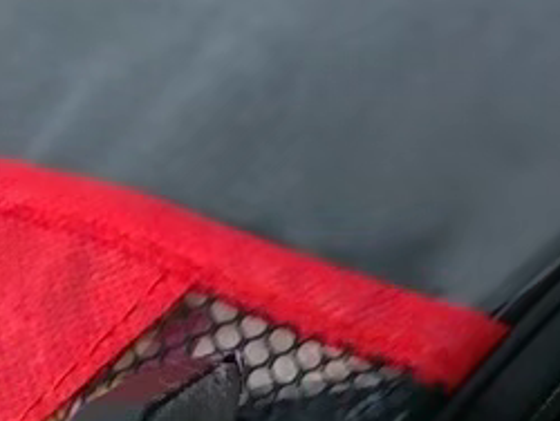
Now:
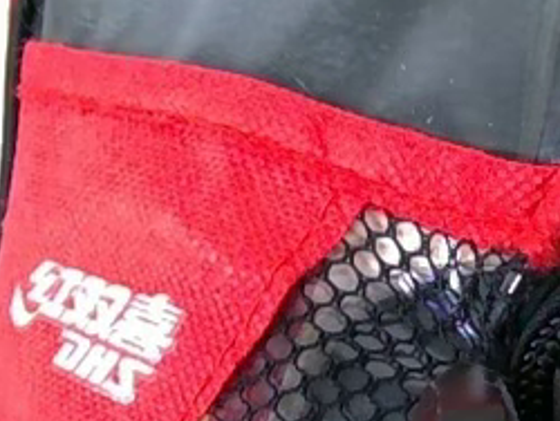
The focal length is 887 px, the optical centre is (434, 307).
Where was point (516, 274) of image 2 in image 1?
moved
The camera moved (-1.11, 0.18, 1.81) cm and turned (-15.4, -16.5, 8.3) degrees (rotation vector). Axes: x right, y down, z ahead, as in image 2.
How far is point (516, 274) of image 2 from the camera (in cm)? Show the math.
In image 1: it moved, so can't triangulate
Depth by eye ≈ 9.2 cm
